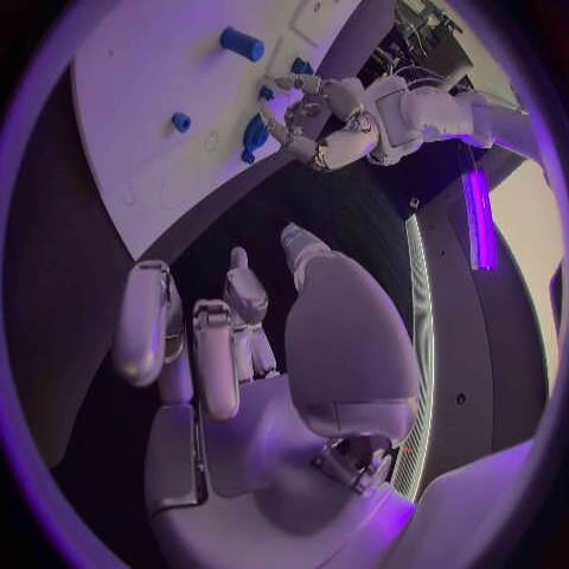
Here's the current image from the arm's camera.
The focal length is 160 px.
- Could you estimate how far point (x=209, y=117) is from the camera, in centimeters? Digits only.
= 13.6
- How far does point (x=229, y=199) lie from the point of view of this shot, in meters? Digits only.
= 0.367
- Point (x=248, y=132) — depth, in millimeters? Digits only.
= 210
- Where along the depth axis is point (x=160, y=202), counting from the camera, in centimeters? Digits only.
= 15.7
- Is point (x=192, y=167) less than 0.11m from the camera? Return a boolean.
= false
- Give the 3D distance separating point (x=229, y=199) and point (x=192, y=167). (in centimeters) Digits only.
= 20.0
